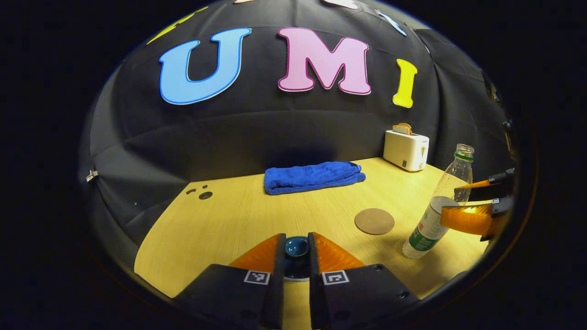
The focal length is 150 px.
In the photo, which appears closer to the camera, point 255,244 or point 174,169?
point 255,244

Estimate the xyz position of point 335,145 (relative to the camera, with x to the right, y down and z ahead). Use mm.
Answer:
(154, -103, 583)

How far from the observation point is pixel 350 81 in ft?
1.403

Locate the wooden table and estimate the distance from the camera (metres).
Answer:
(229,220), 0.338 metres

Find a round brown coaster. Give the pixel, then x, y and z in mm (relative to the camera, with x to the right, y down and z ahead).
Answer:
[373,222], at (176, 139, 287)

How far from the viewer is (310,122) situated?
0.504 meters

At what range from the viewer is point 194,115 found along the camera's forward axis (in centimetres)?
38.0

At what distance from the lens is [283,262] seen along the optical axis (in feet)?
0.277

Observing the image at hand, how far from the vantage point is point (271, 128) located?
487 mm

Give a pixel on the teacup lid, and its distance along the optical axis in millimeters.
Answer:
[296, 245], 117 millimeters

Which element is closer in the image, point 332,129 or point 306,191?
point 306,191

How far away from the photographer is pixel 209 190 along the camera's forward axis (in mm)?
495

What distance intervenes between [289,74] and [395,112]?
0.515 m

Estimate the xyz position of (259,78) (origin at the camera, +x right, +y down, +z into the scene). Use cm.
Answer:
(-11.6, -32.1, 37.5)

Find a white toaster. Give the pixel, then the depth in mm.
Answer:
[406, 149], 487 mm

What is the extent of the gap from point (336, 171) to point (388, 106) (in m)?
0.416

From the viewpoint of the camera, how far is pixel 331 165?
0.591 m

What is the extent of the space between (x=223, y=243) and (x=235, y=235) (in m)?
0.038

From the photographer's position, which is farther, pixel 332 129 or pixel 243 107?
pixel 332 129

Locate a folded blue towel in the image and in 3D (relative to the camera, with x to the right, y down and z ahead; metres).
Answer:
(313, 176), at (0.062, 0.035, 0.544)

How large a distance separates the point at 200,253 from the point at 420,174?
0.798 meters

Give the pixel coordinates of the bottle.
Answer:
[436, 215]

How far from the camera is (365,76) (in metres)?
0.418
